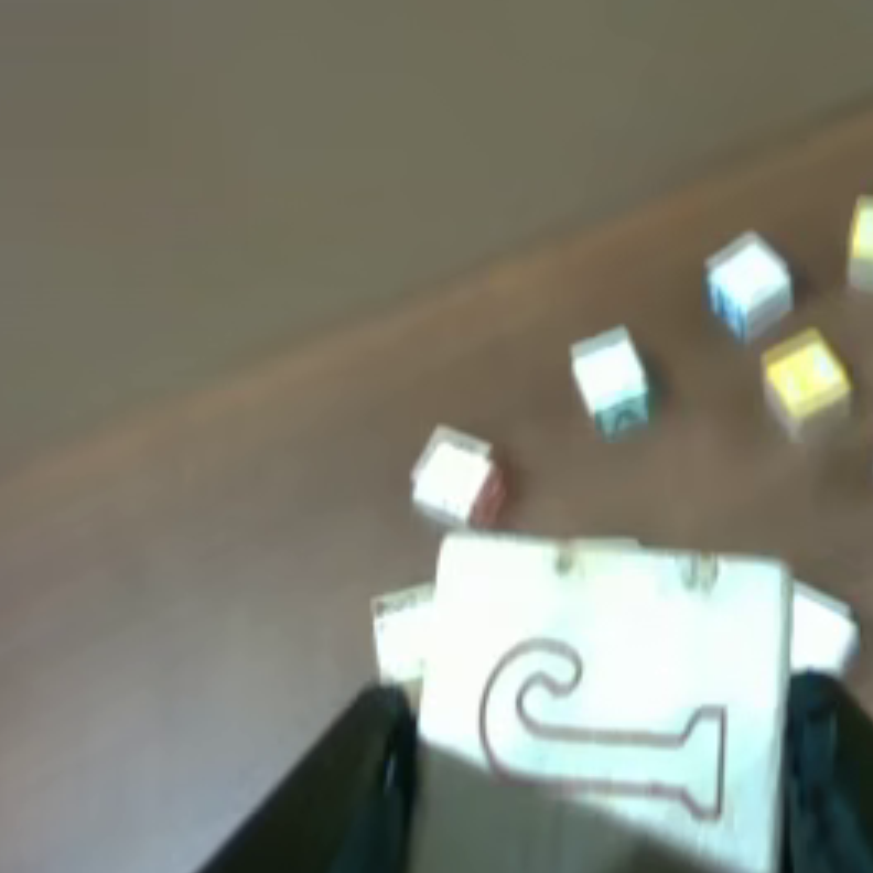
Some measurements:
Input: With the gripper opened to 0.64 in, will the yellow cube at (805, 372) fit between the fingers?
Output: Nope
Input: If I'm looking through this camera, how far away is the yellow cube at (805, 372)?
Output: About 48.9 cm
